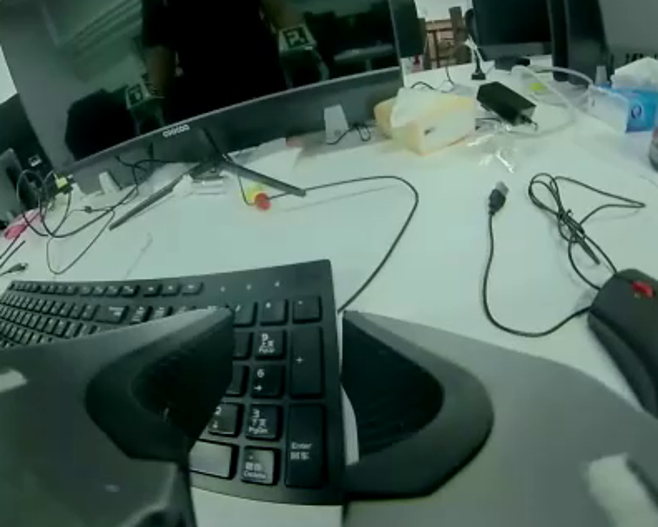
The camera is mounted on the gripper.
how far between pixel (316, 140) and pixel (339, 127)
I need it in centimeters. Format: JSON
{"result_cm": 4.9}
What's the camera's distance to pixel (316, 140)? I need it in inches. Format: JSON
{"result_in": 15.8}
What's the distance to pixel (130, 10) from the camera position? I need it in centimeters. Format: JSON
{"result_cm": 14.2}
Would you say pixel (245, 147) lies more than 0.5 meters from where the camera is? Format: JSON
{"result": false}
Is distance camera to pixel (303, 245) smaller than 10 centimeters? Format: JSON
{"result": false}
